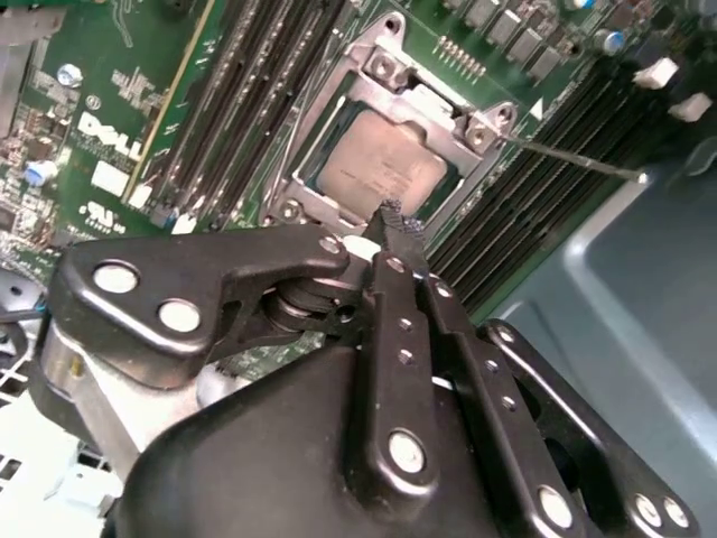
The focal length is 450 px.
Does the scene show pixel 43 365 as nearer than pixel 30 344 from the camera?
Yes

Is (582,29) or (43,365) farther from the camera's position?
(582,29)

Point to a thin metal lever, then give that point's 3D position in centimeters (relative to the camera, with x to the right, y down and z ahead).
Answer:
(584,163), at (6.8, -3.1, 13.2)

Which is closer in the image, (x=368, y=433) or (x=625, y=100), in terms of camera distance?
(x=368, y=433)

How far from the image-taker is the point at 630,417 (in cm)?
14.1

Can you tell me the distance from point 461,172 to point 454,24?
5.5 centimetres

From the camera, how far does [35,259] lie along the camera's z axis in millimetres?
212

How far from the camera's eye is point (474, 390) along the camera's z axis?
8.5 cm

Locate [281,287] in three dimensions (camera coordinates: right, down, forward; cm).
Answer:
(-1.8, 0.5, 10.7)

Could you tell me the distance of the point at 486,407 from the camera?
0.080m

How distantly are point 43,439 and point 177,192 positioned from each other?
15.5cm

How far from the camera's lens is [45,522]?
0.599ft

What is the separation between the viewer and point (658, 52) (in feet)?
0.501

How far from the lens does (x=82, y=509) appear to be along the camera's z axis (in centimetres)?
17.7

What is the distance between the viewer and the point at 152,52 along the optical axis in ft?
0.541

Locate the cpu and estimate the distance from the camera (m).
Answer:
[379,169], 0.181 m

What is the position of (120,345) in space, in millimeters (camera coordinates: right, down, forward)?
(-35, 12, 65)

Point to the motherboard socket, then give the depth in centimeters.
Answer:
[443,107], 17.0 centimeters

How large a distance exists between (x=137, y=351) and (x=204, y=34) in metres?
0.113
